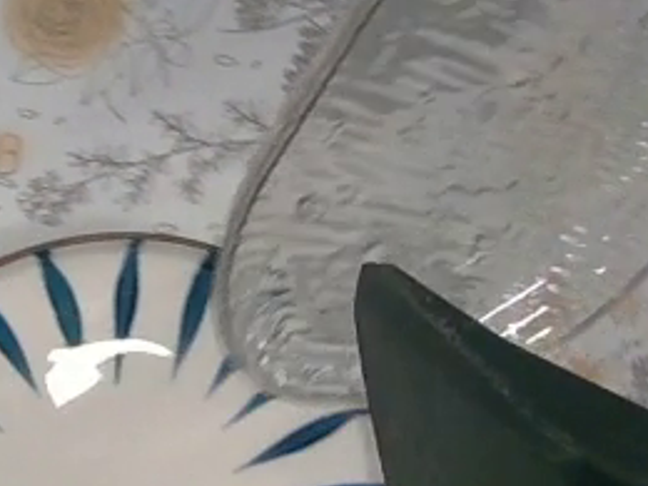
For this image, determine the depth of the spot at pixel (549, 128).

23.4 centimeters, roughly.

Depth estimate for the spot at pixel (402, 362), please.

12.7 centimeters or so.

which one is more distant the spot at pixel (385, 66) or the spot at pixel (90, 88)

I think the spot at pixel (90, 88).

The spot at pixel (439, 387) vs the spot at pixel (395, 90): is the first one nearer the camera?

yes

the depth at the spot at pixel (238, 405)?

Depth: 34.4 centimeters.

